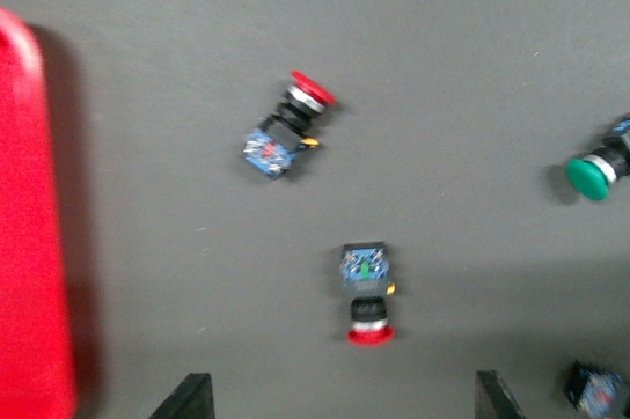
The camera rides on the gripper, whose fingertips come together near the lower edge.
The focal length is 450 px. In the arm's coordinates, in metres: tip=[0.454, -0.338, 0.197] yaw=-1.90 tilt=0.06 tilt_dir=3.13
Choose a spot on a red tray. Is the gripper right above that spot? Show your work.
Red tray: at (37, 376)
Spot straight below the gripper: (356, 279)
Gap right in the picture ≈ -0.274 m
Gap up in the picture ≈ -0.087 m
Picture right, in the arm's axes = (cos(yaw), sin(yaw)) = (cos(-1.90), sin(-1.90)) = (-0.323, -0.946)
Picture up, in the arm's axes = (-sin(yaw), cos(yaw)) = (0.946, -0.323)
Move = gap right · picture right + gap up · picture up = -0.274 · (-0.323, -0.946) + (-0.087) · (0.946, -0.323) = (0.006, 0.287) m
New position = tip + move = (0.454, -0.338) + (0.006, 0.287) = (0.460, -0.051) m
Distance to move = √(0.006² + 0.287²) = 0.287 m
Lined up (within 0.02 m)? 0.287 ≥ 0.02, so no
